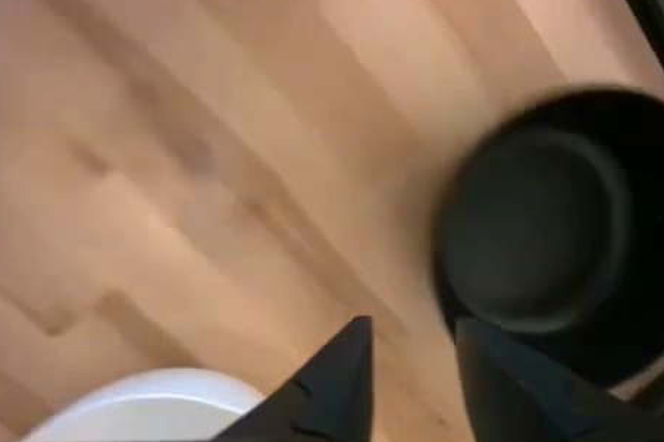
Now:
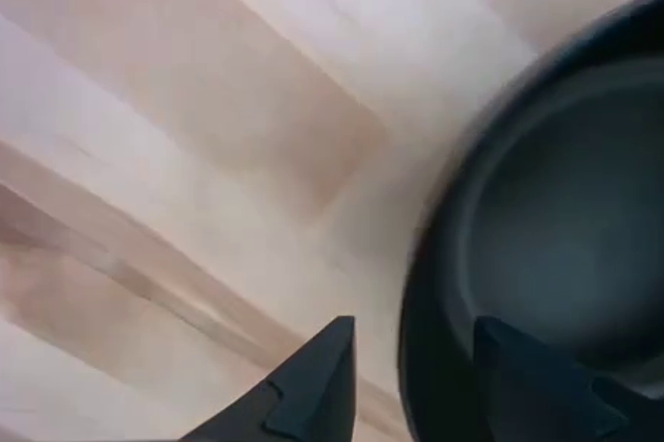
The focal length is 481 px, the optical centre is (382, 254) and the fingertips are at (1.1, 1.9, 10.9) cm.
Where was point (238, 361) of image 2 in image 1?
[307, 274]
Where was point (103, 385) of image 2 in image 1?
[217, 284]
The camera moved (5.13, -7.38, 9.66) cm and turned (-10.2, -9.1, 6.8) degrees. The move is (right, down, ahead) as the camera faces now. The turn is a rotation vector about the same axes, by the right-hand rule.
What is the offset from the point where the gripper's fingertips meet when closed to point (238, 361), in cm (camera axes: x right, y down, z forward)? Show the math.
Same point in image 1: (307, 274)
Lens distortion: small
Corrected for the turn = (307, 274) rotated by (10.2, 9.1, -6.8) degrees = (382, 192)
Shift in y = 192 - 361 = -169 px
Pixels from centre = 192 - 254 = -62 px
Depth = (focal length * move down - pixels from centre * move ahead) / shift = (481 * (-7.38) - (-62) * 9.66) / (-169) = (-3549.78 - (-598.92)) / (-169) = -2950.86 / (-169) = 17.5 cm
Right of the camera = (x - centre x) * depth / focal length = (238 - 382) * 17.5 / 481 = -5.2 cm
Down from the camera = (y - centre y) * depth / focal length = (361 - 254) * 17.5 / 481 = 3.9 cm
From the fingertips = (right, down, depth) - fingertips = (-5.2, 3.9, 17.5) - (1.1, 1.9, 10.9) = (-6.3, 2.0, 6.6) cm
Between the fingers? no
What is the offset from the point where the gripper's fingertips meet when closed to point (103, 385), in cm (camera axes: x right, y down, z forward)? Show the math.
Same point in image 1: (217, 284)
Lens distortion: small
Corrected for the turn = (217, 284) rotated by (10.2, 9.1, -6.8) degrees = (298, 213)
Shift in x = 298 - 103 = 195 px
Pixels from centre = 298 - 382 = -84 px
Depth = (focal length * move right - pixels from centre * move ahead) / shift = (481 * 5.13 - (-84) * 9.66) / 195 = (2467.53 - (-811.44)) / 195 = 3278.97 / 195 = 16.8 cm
Right of the camera = (x - centre x) * depth / focal length = (103 - 382) * 16.8 / 481 = -9.7 cm
Down from the camera = (y - centre y) * depth / focal length = (385 - 254) * 16.8 / 481 = 4.6 cm
From the fingertips = (right, down, depth) - fingertips = (-9.7, 4.6, 16.8) - (1.1, 1.9, 10.9) = (-10.8, 2.7, 5.9) cm
Between the fingers? no
